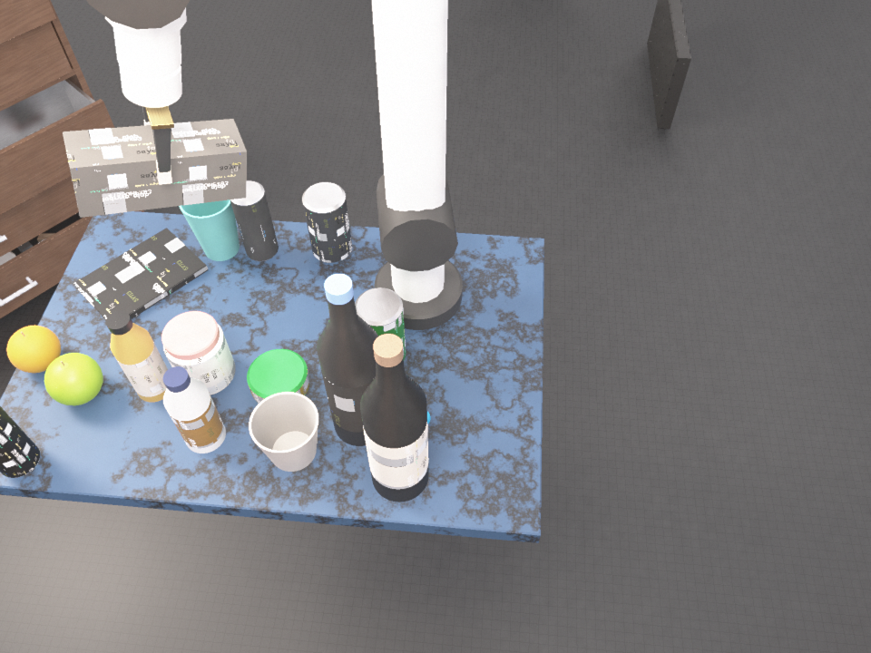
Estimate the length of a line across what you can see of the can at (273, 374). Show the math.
Real span ~ 8.4 cm
Opposite edges: (246, 379), (306, 369)
Span in the image = sqrt((306 - 246)**2 + (379 - 369)**2) = 61 px
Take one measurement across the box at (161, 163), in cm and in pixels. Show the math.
Real span ~ 19.7 cm
Opposite edges: (71, 174), (246, 154)
Span in the image = sqrt((246 - 71)**2 + (174 - 154)**2) = 176 px
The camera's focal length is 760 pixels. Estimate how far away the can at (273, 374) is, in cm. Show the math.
Distance = focal length * real span / span in the image = 760 * 8.4 / 61 = 104.7 cm
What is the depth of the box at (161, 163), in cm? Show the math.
Distance = focal length * real span / span in the image = 760 * 19.7 / 176 = 85.1 cm
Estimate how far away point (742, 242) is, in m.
2.140
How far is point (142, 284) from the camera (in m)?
1.198
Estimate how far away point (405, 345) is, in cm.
110.5
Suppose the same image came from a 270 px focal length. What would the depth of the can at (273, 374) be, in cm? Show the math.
Distance = focal length * real span / span in the image = 270 * 8.4 / 61 = 37.2 cm
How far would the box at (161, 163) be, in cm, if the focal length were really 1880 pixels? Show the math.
Distance = focal length * real span / span in the image = 1880 * 19.7 / 176 = 210.4 cm
